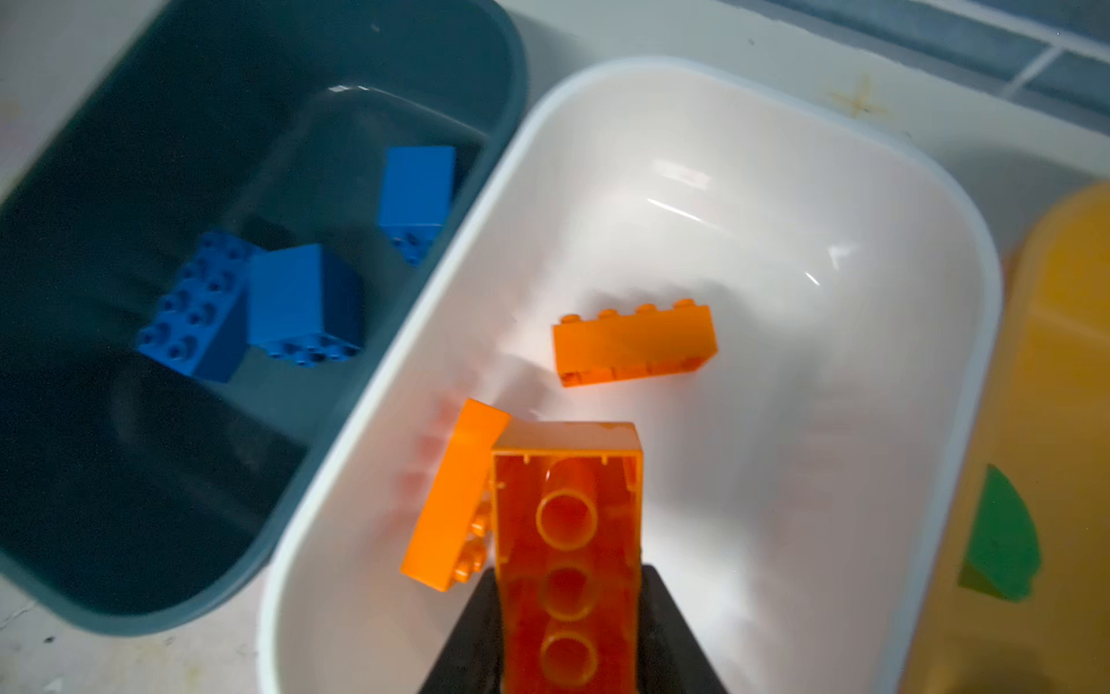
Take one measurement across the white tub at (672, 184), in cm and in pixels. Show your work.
Actual size ~ 17.0 cm
Opposite edges: (388, 352), (945, 514)
Apparent size = sqrt((945 - 388)**2 + (514 - 352)**2) = 580 px
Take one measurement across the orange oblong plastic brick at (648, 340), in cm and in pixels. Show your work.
Actual size ~ 6.3 cm
Opposite edges: (555, 353), (714, 331)
Apparent size = sqrt((714 - 555)**2 + (353 - 331)**2) = 161 px
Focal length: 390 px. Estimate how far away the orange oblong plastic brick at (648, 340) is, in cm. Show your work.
Depth = focal length * actual size / apparent size = 390 * 6.3 / 161 = 15.3 cm
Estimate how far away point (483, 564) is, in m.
0.153
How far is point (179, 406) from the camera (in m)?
0.192
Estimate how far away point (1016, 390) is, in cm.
17.2
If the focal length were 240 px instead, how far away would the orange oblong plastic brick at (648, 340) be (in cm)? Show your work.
Depth = focal length * actual size / apparent size = 240 * 6.3 / 161 = 9.4 cm
